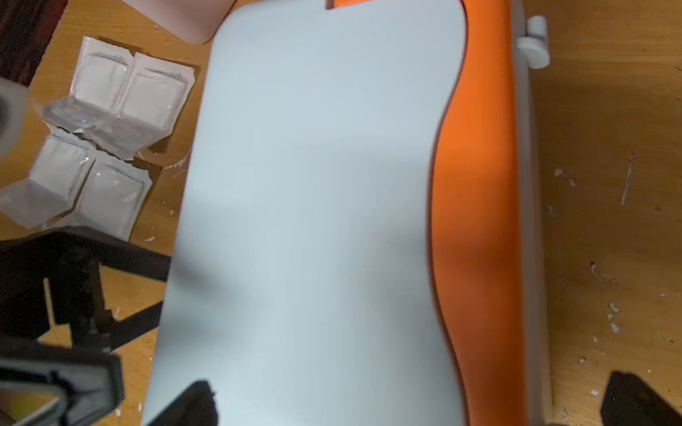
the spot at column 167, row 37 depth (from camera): 498 millimeters.
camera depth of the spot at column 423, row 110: 155 millimeters.
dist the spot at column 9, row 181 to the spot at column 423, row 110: 598 millimeters.
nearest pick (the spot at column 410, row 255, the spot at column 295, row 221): The spot at column 410, row 255.
